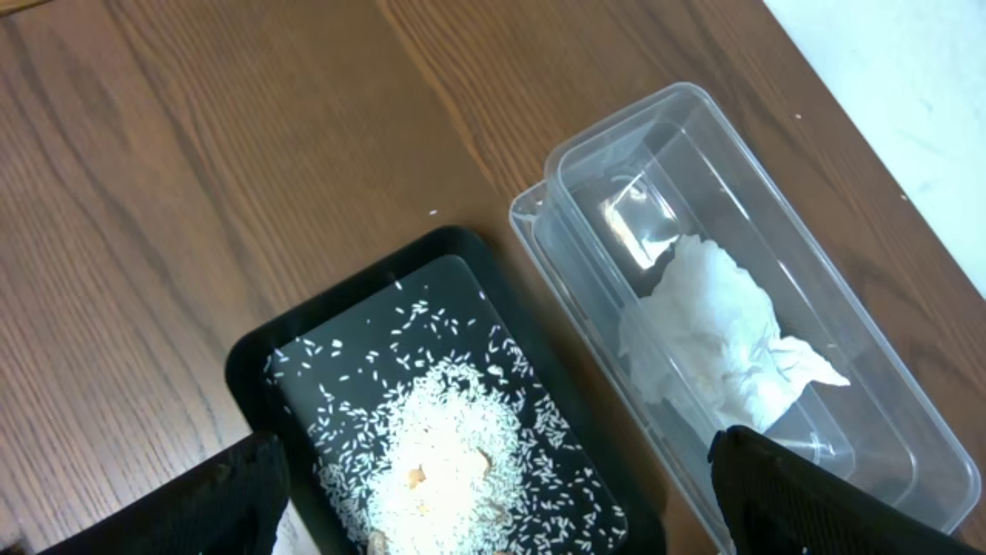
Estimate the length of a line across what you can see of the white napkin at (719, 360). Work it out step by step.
True size ≈ 12.9 cm
Edges: (653, 291), (776, 421)
Size in pixels = √((776 − 653)² + (421 − 291)²) = 179 px
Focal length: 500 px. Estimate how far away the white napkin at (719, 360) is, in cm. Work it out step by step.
Depth = focal length × true size ÷ size in pixels = 500 × 12.9 ÷ 179 = 36.0 cm
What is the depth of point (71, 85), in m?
0.368
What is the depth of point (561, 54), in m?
0.447
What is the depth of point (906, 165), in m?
0.468
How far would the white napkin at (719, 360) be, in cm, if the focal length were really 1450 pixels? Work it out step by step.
Depth = focal length × true size ÷ size in pixels = 1450 × 12.9 ÷ 179 = 104.5 cm
